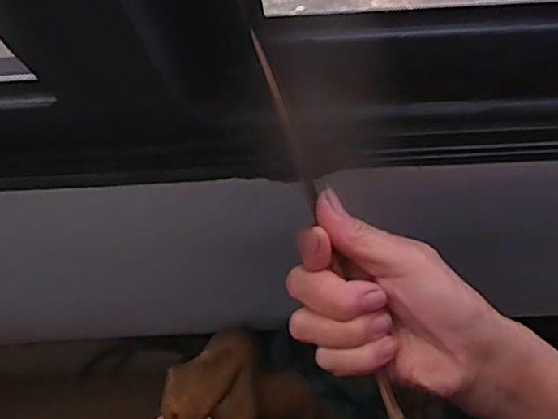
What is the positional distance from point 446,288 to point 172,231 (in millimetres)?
1539

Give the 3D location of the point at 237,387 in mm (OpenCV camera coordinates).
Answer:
(-26, 113, 388)

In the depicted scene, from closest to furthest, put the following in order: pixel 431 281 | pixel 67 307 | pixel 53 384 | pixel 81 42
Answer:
pixel 81 42 < pixel 431 281 < pixel 53 384 < pixel 67 307

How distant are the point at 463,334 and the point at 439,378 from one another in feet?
0.091

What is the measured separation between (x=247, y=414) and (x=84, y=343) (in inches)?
51.40

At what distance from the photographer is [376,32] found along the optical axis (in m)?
0.319

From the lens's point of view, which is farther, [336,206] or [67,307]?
[67,307]

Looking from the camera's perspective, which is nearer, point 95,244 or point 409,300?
point 409,300

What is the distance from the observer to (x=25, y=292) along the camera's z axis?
1.674m

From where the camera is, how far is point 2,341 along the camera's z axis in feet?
5.428

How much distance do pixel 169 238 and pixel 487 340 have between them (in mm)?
1545

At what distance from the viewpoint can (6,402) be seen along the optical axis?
1564 millimetres

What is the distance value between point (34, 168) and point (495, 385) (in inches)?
11.17

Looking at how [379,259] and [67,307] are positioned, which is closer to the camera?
[379,259]

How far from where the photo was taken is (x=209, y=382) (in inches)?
15.13

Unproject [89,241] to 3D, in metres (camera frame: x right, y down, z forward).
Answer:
(-0.525, 0.090, 1.745)

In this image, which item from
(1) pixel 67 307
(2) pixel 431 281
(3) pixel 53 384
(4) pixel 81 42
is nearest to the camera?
(4) pixel 81 42

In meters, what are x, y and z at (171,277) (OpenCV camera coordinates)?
(-0.305, 0.195, 1.775)

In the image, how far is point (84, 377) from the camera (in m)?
1.567

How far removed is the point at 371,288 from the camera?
0.301m

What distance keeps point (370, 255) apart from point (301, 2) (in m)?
0.186

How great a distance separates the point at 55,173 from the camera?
366 mm

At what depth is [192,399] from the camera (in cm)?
37.8
